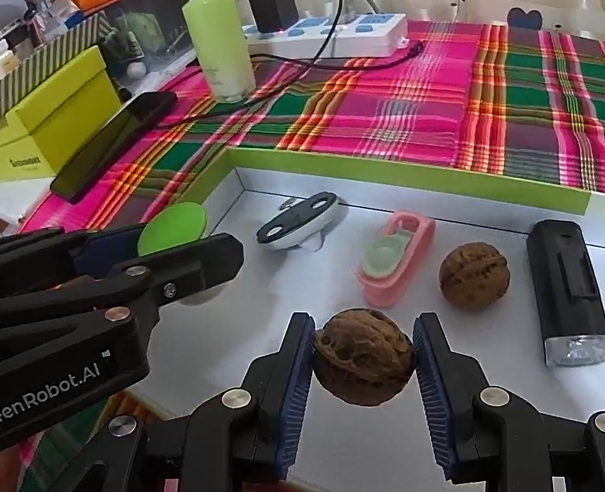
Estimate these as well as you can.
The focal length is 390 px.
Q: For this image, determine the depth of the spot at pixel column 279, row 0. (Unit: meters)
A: 0.374 m.
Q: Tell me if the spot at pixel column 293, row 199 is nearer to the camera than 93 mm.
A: No.
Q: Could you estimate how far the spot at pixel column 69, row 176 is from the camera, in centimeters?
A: 33.9 cm.
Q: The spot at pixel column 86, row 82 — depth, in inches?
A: 15.3 in.
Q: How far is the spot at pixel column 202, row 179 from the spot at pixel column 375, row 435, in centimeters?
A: 16.0 cm.
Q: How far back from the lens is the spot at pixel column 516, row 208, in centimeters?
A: 15.9 cm.
